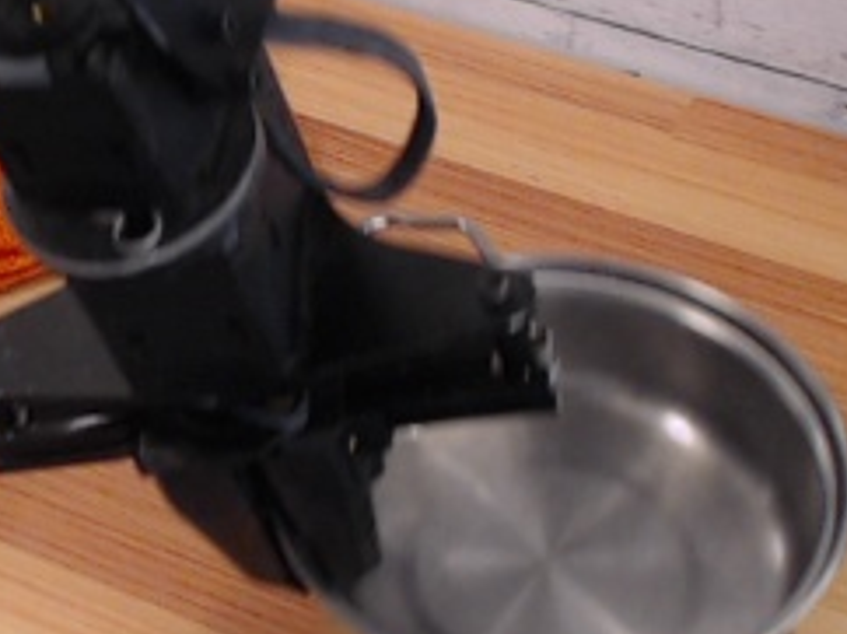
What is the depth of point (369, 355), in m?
0.336
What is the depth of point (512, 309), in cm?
33.2
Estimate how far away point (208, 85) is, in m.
0.289
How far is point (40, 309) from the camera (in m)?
0.363
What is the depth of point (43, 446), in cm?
37.3
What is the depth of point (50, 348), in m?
0.358
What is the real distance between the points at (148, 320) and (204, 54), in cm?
5.7
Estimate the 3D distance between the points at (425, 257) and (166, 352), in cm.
4.5
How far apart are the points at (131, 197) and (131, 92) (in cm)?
2.3
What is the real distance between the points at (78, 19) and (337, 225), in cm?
8.3
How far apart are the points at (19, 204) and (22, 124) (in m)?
0.024
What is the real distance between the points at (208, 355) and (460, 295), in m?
0.041
